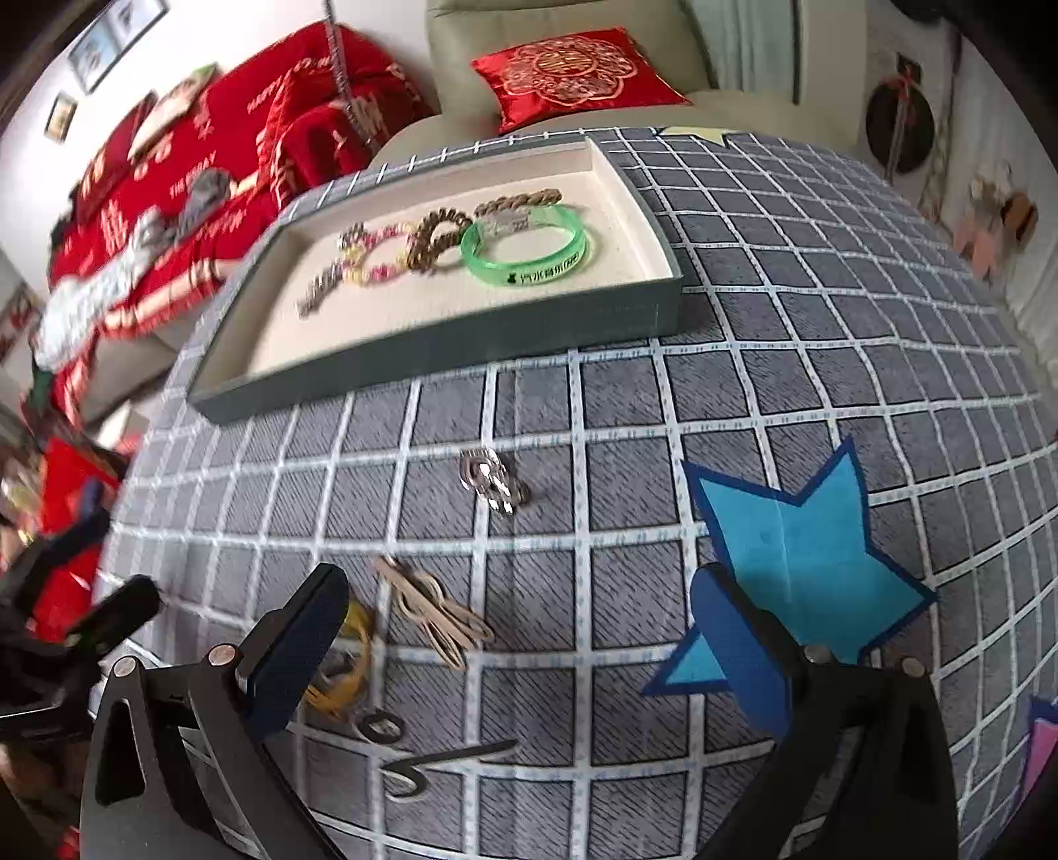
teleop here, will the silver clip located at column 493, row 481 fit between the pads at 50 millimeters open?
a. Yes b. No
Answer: a
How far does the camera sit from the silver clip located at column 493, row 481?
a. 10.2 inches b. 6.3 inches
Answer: b
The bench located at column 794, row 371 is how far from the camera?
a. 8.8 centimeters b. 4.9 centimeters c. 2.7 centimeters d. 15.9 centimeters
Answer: d
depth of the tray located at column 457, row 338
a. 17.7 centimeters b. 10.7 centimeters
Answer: a
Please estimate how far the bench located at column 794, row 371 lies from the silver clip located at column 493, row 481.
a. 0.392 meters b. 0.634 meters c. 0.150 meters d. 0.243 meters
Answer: c
